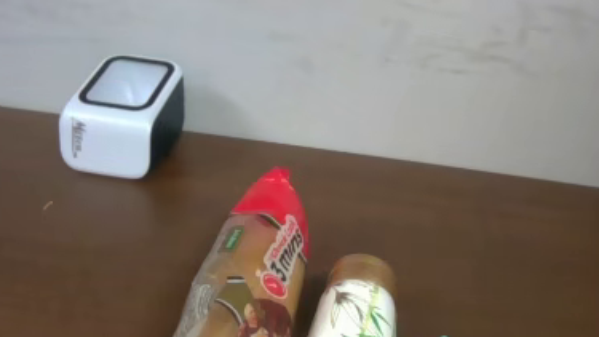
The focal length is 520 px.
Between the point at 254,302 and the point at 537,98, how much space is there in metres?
0.435

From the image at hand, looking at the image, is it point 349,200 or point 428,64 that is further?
point 428,64

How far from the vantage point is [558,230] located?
1.622 feet

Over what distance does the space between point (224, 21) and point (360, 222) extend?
0.278m

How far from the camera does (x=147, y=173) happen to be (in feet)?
1.788

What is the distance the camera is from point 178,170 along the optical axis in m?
0.557

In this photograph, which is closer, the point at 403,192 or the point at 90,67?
the point at 403,192

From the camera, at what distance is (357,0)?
56.4 cm

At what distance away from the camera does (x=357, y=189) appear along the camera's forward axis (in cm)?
54.8

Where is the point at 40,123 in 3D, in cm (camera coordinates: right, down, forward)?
(-29.7, -5.0, 64.0)

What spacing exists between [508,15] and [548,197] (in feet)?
0.672

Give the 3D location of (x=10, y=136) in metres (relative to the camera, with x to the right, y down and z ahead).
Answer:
(-0.313, -0.033, 0.605)

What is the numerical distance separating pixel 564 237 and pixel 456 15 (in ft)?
0.847

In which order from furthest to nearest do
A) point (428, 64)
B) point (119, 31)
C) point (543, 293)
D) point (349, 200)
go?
point (119, 31) → point (428, 64) → point (349, 200) → point (543, 293)

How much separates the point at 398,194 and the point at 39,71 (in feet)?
1.481

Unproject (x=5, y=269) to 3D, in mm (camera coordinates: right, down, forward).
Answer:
(-211, 74, 392)

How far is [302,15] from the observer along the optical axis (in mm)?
581

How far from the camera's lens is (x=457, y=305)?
38.1 centimetres

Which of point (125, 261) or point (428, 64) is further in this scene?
point (428, 64)

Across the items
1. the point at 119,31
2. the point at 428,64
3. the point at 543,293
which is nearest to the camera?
the point at 543,293

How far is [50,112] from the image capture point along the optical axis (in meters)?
0.677

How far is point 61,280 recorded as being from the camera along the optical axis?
1.259 feet

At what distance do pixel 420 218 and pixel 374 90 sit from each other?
17.4 centimetres
